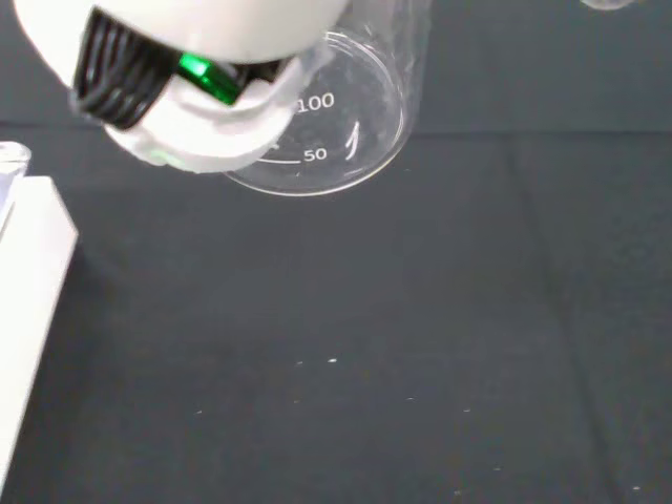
Q1. What's the distance between the balance located at <26, 316> and the point at <635, 439>? Reply in plain English.
A1. Just about 31.9 centimeters.

Q2. What's the range from the camera to the balance located at <26, 316>? Reply in plain English.
A2. Roughly 33.9 centimeters from the viewpoint.

Q3. the camera and the point at <444, 62> less than 140 centimeters apart?
A3. Yes

Q4. Tell me how far into the scene the point at <635, 439> sits, measured from the camera. Reply in plain English.
A4. 32.7 centimeters from the camera.

Q5. I'd like the distance from the camera to the point at <193, 383>. Reply in plain English.
A5. The depth is 34.3 centimeters.

Q6. Which sits further from the lens, the point at <237, 434> or the point at <169, 177>? Reply in plain English.
A6. The point at <169, 177> is the farther one.

Q7. what depth is the point at <525, 457> at
Reply in plain English.
A7. The camera is 32.0 centimeters from the point at <525, 457>.

